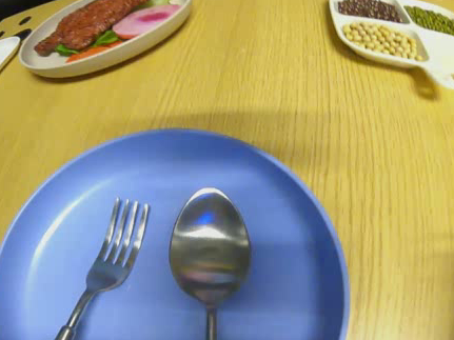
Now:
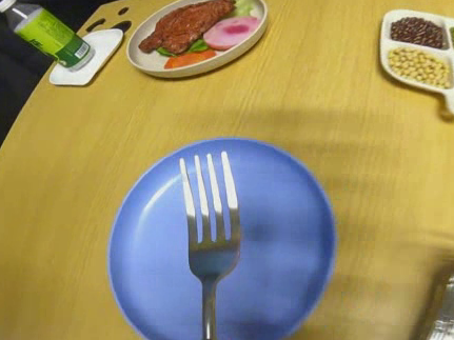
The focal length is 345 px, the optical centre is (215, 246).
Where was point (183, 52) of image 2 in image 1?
[87, 46]
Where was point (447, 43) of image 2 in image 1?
[405, 19]
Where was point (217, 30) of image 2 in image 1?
[130, 19]
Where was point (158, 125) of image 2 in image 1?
[55, 132]
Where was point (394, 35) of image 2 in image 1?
[345, 12]
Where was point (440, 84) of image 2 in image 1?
[413, 58]
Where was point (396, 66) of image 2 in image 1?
[357, 40]
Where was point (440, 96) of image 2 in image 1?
[417, 70]
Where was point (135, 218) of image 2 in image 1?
[27, 258]
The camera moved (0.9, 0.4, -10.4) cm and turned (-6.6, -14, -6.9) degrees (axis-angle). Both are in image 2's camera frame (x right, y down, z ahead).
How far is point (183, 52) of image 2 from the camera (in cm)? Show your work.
In image 1: (87, 46)
Lens distortion: too large to triangulate
Depth ≈ 37.6 cm
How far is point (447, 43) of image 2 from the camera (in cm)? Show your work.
In image 1: (405, 19)
Lens distortion: too large to triangulate
Depth ≈ 25.1 cm
